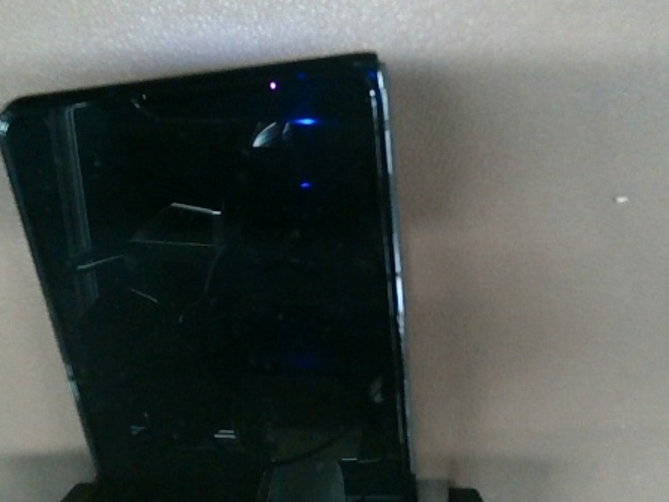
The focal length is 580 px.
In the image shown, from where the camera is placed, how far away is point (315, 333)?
11.4 centimetres

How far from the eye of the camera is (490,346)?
0.129 metres

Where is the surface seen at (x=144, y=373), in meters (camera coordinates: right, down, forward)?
(-0.039, 0.025, 0.117)

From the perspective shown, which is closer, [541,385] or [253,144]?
[253,144]

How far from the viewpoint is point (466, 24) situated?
109 mm

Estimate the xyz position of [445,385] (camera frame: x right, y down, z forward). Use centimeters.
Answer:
(2.5, 3.1, 13.2)

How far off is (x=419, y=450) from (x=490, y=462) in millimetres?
18

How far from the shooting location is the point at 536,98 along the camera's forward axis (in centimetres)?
11.3

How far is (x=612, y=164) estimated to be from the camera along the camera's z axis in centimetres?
11.7

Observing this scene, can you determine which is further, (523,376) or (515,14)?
(523,376)

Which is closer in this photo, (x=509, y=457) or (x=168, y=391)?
(x=168, y=391)

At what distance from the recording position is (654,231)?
0.400 ft

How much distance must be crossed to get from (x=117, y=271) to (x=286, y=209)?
0.115ft

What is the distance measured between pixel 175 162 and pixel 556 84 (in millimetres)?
72

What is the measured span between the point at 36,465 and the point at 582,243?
0.136 meters

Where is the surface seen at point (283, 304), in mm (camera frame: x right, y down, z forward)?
(-10, 11, 112)

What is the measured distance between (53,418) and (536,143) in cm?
12.3

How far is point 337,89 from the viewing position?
0.101m

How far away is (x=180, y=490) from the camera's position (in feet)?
0.412

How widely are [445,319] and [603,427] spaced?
0.049 m

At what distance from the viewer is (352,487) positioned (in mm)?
125
